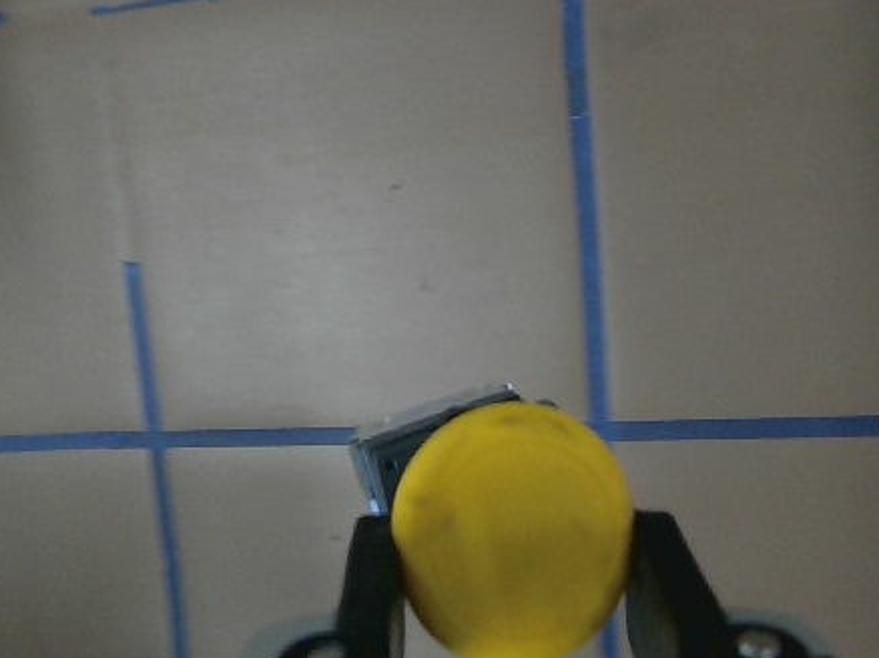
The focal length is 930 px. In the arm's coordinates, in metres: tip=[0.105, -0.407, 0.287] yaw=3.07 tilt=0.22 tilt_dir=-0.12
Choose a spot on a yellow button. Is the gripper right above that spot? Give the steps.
Yellow button: pixel (512, 500)
Going straight down, the gripper lands at: (512, 570)
Offset right in the image ≈ 0.003 m
Offset up in the image ≈ 0.017 m
Image right, in the arm's axes = (cos(yaw), sin(yaw)) = (cos(3.07), sin(3.07)) = (-0.997, 0.072)
Image up, in the arm's axes = (-sin(yaw), cos(yaw)) = (-0.072, -0.997)
Move = offset right · image right + offset up · image up = 0.003 · (-0.997, 0.072) + 0.017 · (-0.072, -0.997) = (-0.004, -0.017) m
Goal = tip + move = (0.105, -0.407) + (-0.004, -0.017) = (0.101, -0.424) m
Distance to move = √((-0.004)² + (-0.017)²) = 0.017 m
Lined up (within 0.02 m)? 0.017 < 0.02, so yes
